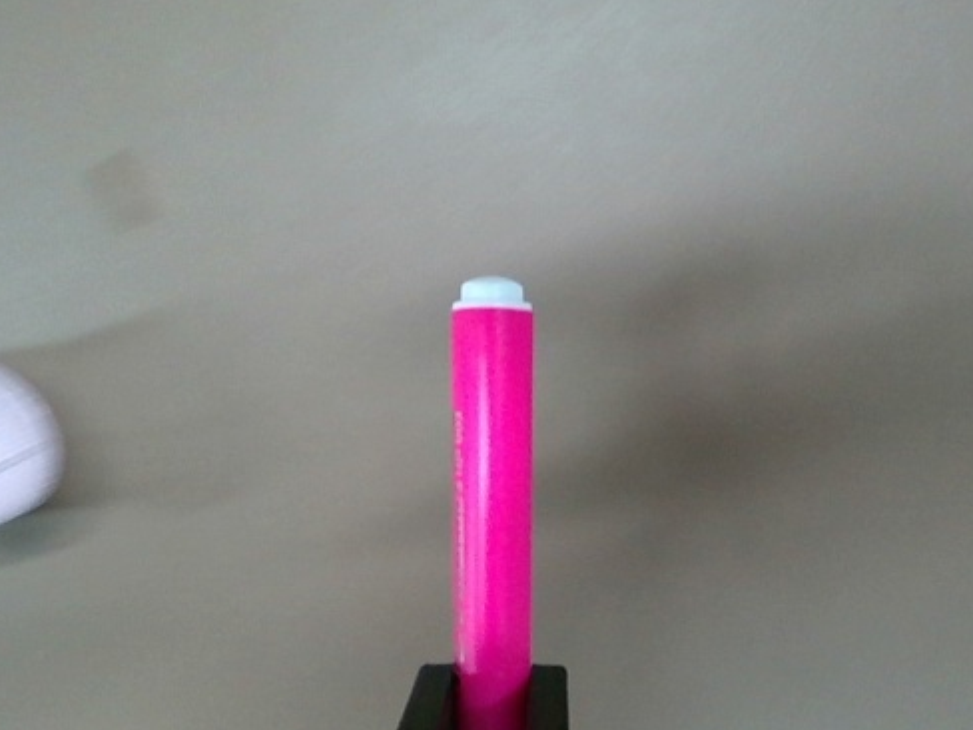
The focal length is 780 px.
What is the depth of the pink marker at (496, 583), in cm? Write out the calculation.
Real size ≈ 1.5 cm
Opposite edges: (455, 583), (531, 583)
Apparent size = 531 - 455 = 76 px
Distance = focal length × real size / apparent size = 780 × 1.5 / 76 = 15.4 cm
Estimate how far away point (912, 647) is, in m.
0.350
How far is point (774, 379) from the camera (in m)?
0.317
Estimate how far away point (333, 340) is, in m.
0.329
